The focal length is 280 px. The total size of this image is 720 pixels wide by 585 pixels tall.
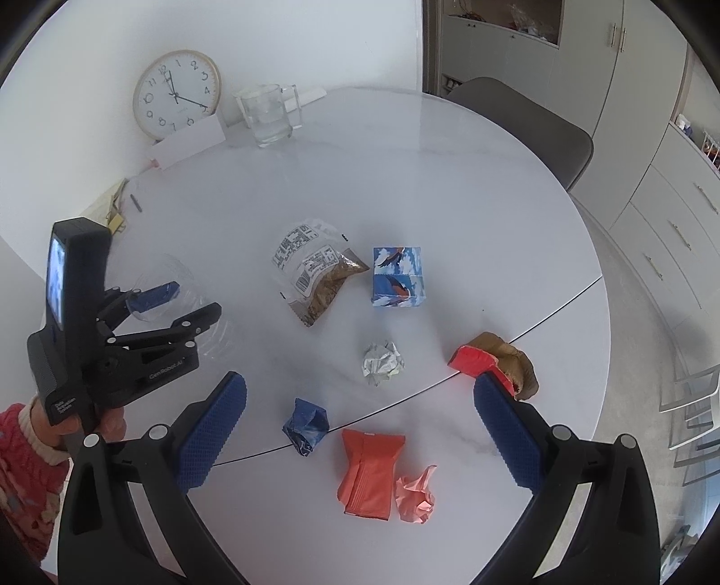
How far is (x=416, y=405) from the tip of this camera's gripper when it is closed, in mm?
141

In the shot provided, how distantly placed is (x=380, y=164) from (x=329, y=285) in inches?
9.93

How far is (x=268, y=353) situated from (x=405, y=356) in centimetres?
14.3

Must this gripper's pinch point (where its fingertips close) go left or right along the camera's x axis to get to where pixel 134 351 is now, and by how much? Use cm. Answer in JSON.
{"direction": "left", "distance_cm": 14.4}

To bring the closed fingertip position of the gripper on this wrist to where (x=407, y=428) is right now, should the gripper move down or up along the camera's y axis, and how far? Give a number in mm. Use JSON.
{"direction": "down", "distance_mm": 85}

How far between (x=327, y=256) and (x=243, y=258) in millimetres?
137

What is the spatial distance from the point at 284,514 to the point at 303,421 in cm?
10.6

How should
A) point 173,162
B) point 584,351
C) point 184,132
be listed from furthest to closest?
1. point 173,162
2. point 184,132
3. point 584,351

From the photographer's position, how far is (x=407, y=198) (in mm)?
378

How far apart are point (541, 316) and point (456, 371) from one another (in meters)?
0.128

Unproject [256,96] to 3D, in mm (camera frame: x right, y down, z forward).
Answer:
(-197, -382, 403)

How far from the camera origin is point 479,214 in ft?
1.163

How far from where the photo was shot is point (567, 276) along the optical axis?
29.4 cm

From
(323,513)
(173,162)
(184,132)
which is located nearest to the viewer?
(323,513)

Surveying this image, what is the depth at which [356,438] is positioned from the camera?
22.0 cm

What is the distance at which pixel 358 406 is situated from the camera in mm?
247

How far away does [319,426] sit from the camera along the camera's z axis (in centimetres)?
22.9

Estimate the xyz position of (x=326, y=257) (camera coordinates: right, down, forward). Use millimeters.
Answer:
(-35, -41, 288)

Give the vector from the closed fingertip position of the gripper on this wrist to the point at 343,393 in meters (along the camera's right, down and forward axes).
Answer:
(-0.017, 0.057, 0.126)

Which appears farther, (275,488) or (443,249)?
(443,249)

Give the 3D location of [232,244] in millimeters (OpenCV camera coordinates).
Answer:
(-182, -75, 365)

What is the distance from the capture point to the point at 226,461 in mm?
223

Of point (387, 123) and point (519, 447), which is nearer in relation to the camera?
point (519, 447)

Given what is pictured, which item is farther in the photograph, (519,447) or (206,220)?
(206,220)

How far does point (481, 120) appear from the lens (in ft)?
1.674

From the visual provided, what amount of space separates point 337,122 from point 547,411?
637 mm

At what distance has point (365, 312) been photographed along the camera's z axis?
0.295 metres
